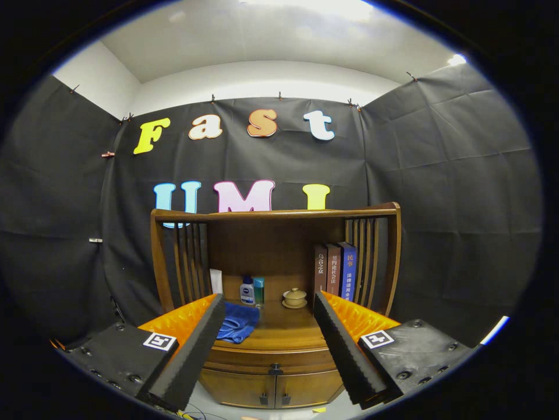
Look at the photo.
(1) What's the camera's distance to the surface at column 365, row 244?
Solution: ~20.5 in
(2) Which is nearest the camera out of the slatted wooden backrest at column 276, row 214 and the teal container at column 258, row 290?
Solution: the slatted wooden backrest
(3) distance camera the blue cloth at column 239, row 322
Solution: ~16.1 in
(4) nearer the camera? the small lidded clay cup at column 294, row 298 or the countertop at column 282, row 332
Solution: the countertop
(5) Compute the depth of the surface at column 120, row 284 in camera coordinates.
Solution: ~34.4 in
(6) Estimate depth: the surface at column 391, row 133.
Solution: ~38.6 in
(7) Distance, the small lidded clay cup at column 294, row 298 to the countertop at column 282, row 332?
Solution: ~6.4 in
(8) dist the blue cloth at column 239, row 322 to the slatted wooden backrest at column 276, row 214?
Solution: ~13.4 in
